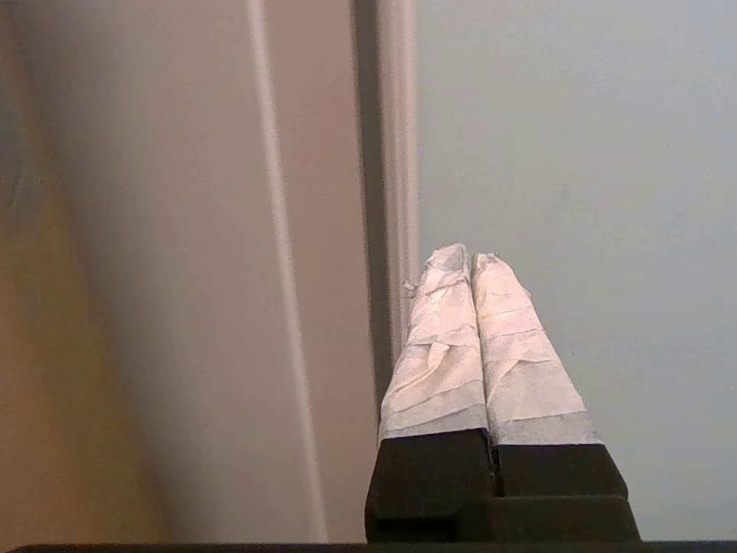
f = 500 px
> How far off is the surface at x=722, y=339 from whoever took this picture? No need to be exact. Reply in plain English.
Looking through the camera, the surface at x=722, y=339 is about 32 centimetres away.
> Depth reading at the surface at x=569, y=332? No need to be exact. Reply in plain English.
The camera's distance to the surface at x=569, y=332 comes out to 32 centimetres.
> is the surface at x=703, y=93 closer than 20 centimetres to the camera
no
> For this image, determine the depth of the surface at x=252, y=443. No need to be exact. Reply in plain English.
The camera is separated from the surface at x=252, y=443 by 35 centimetres.
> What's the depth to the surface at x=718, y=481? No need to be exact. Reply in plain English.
From the viewpoint of this photo, the surface at x=718, y=481 is 37 centimetres away.
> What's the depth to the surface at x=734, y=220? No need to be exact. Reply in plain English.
The z-distance from the camera to the surface at x=734, y=220 is 29 centimetres.
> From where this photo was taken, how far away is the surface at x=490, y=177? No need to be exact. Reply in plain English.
In this image, the depth of the surface at x=490, y=177 is roughly 28 centimetres.
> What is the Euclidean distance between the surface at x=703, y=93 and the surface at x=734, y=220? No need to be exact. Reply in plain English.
A straight line from the surface at x=703, y=93 to the surface at x=734, y=220 would be 8 centimetres long.
